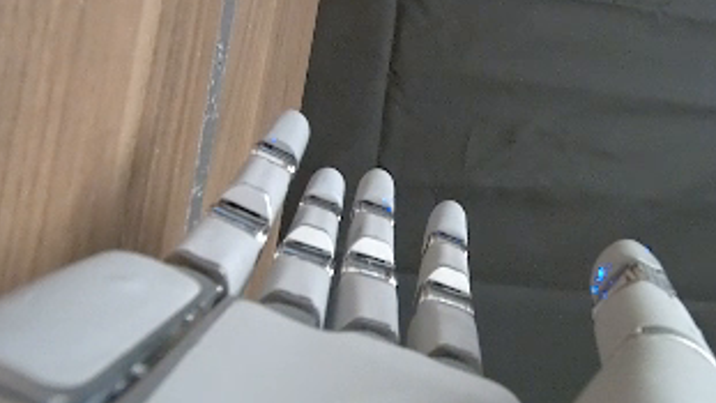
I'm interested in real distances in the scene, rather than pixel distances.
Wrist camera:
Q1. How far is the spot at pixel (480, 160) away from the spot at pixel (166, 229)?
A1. The distance is about 0.370 m.

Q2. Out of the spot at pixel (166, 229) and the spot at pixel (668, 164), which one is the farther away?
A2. That's the spot at pixel (668, 164).

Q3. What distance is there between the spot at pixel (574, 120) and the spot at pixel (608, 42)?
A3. Looks like 0.086 m.

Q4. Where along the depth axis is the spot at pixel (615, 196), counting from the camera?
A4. Roughly 0.532 m from the viewpoint.

